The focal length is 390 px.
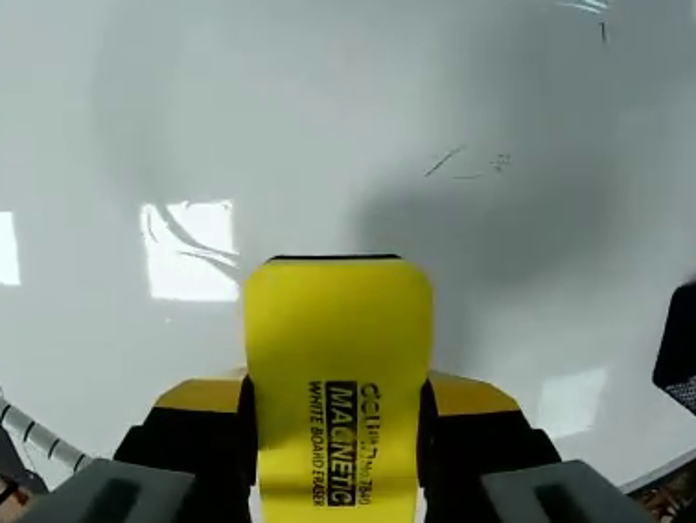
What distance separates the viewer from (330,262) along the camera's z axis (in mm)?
94

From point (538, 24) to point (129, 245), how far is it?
24.4cm

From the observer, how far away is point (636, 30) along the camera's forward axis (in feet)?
0.500

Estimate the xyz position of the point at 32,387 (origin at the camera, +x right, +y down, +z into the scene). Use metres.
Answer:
(-0.229, 0.104, 0.206)

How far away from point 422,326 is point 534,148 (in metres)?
0.127

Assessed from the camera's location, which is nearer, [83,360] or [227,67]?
[227,67]

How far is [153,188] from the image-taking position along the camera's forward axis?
0.175 m

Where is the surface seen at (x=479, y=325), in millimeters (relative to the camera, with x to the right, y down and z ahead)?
(67, 34, 189)

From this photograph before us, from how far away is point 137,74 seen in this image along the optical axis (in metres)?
0.162

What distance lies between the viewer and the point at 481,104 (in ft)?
0.544

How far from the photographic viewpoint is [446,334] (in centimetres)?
19.0

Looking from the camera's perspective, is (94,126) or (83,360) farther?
(83,360)

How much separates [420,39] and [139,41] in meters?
0.146

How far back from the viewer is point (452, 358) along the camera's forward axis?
193 mm

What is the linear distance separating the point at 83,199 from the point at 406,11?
0.645 ft

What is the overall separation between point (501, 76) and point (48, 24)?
268 mm

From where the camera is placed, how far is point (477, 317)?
188 mm

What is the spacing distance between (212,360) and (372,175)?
12.6cm

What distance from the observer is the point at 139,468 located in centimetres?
5.7

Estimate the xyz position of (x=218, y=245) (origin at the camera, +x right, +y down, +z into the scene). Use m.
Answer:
(-0.063, -0.007, 0.181)

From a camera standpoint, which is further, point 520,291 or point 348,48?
point 520,291
